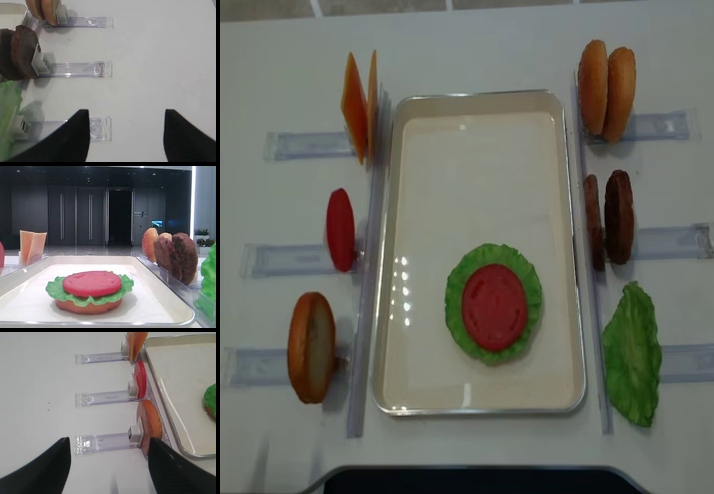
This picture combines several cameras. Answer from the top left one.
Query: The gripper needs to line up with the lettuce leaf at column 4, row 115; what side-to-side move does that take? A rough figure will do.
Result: 0.16 m left
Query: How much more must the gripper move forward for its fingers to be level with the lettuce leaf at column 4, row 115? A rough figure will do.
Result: roughly 0.13 m
